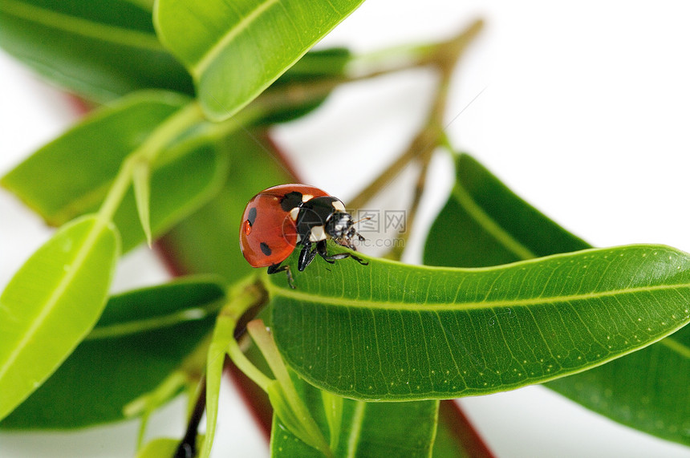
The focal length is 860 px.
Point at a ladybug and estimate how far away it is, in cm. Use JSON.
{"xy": [294, 228], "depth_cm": 4.7}
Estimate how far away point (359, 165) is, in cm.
8.0
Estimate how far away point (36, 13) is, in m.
0.064
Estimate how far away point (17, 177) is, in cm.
6.4
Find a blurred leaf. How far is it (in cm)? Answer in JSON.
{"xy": [491, 224], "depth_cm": 5.7}
